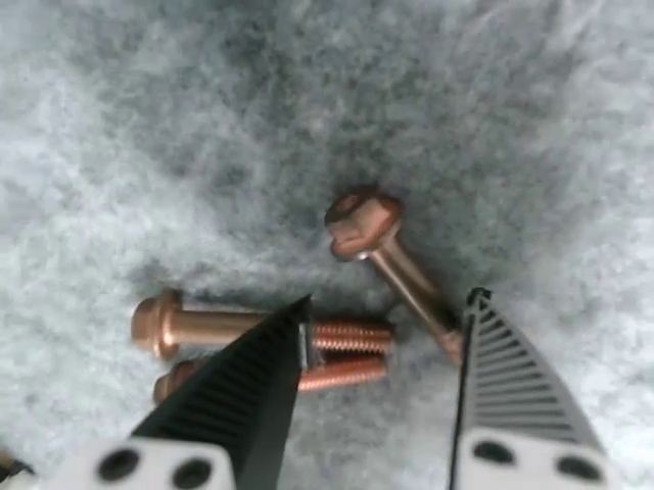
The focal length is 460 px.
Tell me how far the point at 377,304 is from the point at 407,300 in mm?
11

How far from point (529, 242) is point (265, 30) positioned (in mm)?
79

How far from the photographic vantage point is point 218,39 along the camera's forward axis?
0.335 ft

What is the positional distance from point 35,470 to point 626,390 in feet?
0.74

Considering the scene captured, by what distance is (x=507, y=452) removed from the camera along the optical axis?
0.243 ft

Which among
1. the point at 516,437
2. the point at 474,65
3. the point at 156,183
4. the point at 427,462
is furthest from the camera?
the point at 427,462

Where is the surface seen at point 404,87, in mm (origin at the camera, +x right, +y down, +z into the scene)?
(17, -35, 101)

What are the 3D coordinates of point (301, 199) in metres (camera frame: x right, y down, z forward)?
(-0.007, -0.012, 0.118)

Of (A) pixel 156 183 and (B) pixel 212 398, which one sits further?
(A) pixel 156 183

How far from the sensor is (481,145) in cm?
10.5

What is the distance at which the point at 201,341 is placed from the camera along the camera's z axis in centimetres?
13.4

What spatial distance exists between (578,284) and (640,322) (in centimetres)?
2.0

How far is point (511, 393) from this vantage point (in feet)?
0.29

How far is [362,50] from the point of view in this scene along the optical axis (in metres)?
0.10

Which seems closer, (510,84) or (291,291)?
(510,84)

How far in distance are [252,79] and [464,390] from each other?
0.266 ft

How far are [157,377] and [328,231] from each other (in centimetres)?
8.6

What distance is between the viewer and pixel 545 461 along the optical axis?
2.76 inches

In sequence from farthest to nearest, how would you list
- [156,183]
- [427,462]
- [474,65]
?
[427,462] > [156,183] > [474,65]

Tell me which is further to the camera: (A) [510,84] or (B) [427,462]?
(B) [427,462]

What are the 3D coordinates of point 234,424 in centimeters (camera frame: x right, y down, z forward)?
(-1.7, 3.3, 8.5)

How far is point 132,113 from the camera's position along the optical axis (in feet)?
0.37

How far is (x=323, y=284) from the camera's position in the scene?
0.423 feet
